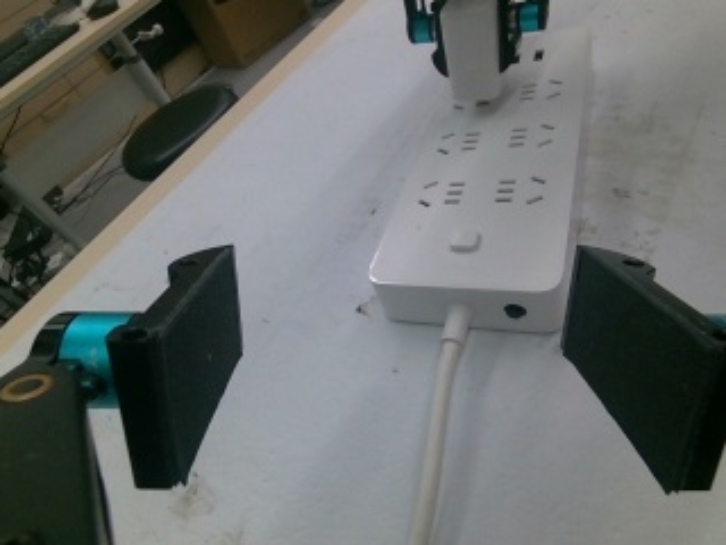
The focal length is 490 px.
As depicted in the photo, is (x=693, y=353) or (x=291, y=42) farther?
(x=291, y=42)

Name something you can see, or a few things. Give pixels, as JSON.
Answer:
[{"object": "cable", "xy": [439, 432]}]

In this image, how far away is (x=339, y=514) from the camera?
19.4 centimetres

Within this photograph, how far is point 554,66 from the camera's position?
0.956 ft

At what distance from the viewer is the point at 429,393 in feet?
0.704

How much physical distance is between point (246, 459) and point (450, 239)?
13.8cm

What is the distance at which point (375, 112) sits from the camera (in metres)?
0.389

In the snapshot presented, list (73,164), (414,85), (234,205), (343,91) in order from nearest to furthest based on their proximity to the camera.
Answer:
(234,205), (414,85), (343,91), (73,164)

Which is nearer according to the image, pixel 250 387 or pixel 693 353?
pixel 693 353

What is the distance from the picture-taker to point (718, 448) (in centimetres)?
7.2

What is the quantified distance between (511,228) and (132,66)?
1.817 metres

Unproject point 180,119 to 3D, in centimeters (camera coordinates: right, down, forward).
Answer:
(-43.4, -36.3, 116.2)

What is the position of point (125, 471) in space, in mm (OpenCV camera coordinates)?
(-119, 100, 244)

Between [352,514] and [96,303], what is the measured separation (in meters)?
0.258

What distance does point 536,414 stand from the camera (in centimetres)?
19.3

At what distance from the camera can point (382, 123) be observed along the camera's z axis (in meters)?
0.375

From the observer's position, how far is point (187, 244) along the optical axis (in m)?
0.360

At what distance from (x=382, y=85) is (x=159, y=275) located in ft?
0.775
